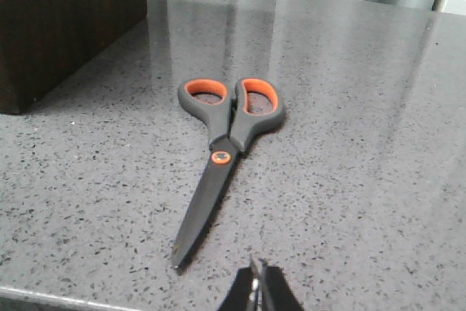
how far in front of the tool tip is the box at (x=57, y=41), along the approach That'd be 18.3 cm.
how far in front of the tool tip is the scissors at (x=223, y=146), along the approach That'd be 11.8 cm.
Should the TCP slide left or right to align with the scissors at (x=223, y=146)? Confirmed: left.
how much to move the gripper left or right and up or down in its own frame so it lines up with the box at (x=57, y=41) Go 13.3 cm left and 6.8 cm up.
